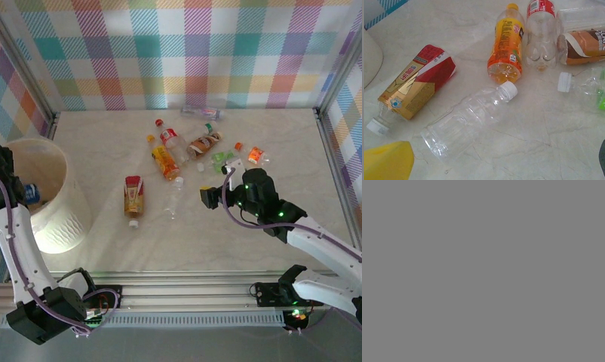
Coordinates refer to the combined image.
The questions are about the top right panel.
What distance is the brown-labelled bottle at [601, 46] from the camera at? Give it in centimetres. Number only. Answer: 31.8
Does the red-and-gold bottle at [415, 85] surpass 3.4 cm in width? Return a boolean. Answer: True
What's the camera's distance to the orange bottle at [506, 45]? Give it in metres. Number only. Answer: 0.341
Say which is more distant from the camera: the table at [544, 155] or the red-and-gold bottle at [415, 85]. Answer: red-and-gold bottle
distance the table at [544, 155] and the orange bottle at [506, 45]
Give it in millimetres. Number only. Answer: 194
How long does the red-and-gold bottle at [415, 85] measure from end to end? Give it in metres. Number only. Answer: 0.178
